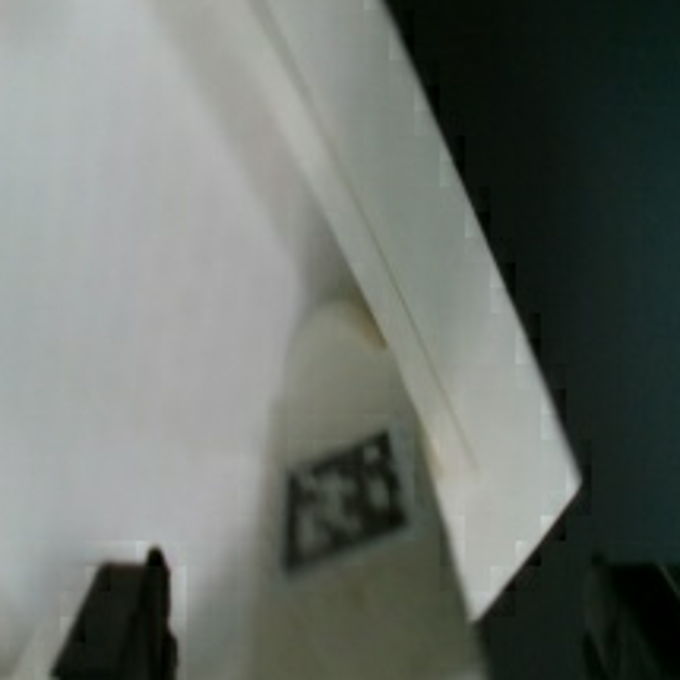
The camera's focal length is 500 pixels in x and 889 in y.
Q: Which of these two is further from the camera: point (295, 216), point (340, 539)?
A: point (295, 216)
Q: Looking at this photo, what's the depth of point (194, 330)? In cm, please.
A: 14.4 centimetres
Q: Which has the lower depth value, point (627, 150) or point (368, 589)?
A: point (368, 589)
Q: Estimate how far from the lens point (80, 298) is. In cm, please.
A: 13.9 centimetres
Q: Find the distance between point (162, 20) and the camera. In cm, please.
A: 12.9 centimetres
